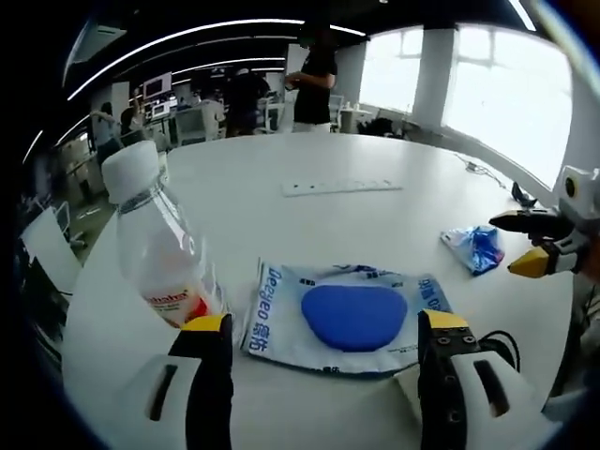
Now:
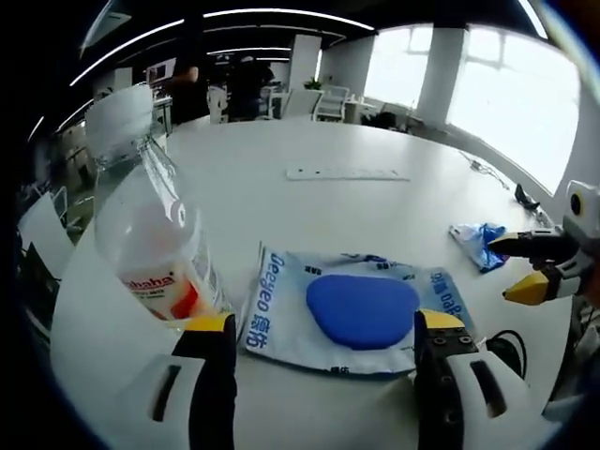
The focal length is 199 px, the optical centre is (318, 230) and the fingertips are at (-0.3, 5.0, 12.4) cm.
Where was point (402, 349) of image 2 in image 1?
[390, 351]
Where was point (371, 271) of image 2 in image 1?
[361, 280]
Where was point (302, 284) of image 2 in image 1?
[298, 295]
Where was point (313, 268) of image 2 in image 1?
[307, 280]
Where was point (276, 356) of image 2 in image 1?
[275, 358]
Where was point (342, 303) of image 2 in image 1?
[334, 310]
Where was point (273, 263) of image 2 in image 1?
[271, 277]
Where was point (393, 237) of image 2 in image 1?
[384, 246]
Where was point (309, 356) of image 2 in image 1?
[304, 358]
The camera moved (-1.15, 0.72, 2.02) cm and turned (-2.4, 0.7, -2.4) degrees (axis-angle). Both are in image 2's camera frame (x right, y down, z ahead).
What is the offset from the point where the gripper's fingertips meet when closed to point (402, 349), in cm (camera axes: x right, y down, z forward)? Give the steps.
In image 1: (390, 351)
Lens distortion: too large to triangulate
Depth by eye ~ 13.8 cm
Right of the camera ~ 7.2 cm
Down from the camera ~ 10.3 cm
Offset = (right, down, depth) - fingertips = (7.2, 10.3, 13.8) - (-0.3, 5.0, 12.4) = (7.5, 5.3, 1.4) cm
Would closing now pinch that exact spot? no
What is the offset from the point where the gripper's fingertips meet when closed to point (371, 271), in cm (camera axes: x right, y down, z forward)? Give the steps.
In image 1: (361, 280)
Lens distortion: small
With the camera's turn undone = (361, 280) rotated by (2.4, -0.7, 2.4) degrees = (356, 273)
Shift in x = 356 - 371 = -15 px
Pixels from centre = 356 - 318 = 38 px
Depth = (focal length * move right - pixels from centre * move ahead) / shift = (199 * (-1.15) - 38 * 2.02) / (-15) = (-228.85 - 76.76) / (-15) = -305.61 / (-15) = 20.4 cm
Right of the camera ~ 5.7 cm
Down from the camera ~ 4.4 cm
Offset = (right, down, depth) - fingertips = (5.7, 4.4, 20.4) - (-0.3, 5.0, 12.4) = (6.0, -0.6, 8.0) cm
Would closing now pinch that exact spot? no
